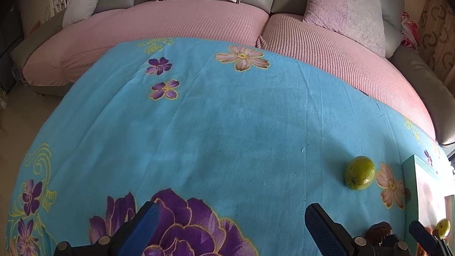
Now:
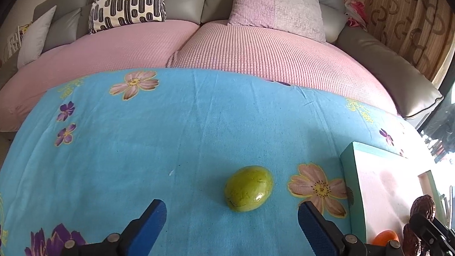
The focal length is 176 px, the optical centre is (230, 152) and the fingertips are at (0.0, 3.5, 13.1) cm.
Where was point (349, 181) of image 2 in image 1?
[408, 184]
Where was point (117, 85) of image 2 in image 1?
[222, 54]
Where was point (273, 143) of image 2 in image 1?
[365, 141]
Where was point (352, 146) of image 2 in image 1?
[413, 157]
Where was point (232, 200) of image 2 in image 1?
[356, 179]
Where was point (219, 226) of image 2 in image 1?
[340, 200]
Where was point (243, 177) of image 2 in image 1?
[364, 163]
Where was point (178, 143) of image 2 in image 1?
[305, 125]
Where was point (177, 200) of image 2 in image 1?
[311, 174]
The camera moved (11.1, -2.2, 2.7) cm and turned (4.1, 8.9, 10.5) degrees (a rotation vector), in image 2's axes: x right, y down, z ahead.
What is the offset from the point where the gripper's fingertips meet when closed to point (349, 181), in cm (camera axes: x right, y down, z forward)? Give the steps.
Match in image 1: (408, 184)
Lens distortion: too large to triangulate
Depth by eye ≈ 17.4 cm
Right of the camera ≈ 14.2 cm
Down from the camera ≈ 3.5 cm
Offset = (right, down, depth) − fingertips = (14.2, 3.5, 17.4) − (0.0, 3.5, 13.1) = (14.2, 0.0, 4.3) cm
Between the fingers? no
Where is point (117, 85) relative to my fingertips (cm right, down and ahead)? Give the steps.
Match in image 1: (222, 54)
Lens distortion: too large to triangulate
Depth by eye ≈ 23.7 cm
Right of the camera ≈ -19.3 cm
Down from the camera ≈ -11.3 cm
Offset = (right, down, depth) − fingertips = (-19.3, -11.3, 23.7) − (0.0, 3.5, 13.1) = (-19.3, -14.8, 10.6) cm
Between the fingers? no
